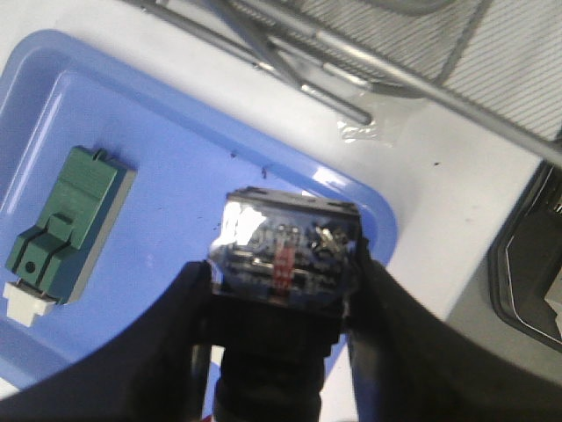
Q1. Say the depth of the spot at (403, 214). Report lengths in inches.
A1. ~12.5 inches

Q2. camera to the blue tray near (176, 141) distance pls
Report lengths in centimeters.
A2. ~34.5 centimeters

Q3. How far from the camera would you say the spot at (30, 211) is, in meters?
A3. ~0.369 meters

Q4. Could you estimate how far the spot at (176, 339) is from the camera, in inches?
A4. ~3.3 inches

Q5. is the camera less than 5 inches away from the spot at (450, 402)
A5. yes

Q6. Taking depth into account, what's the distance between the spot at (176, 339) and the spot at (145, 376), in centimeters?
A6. ~1.5 centimeters

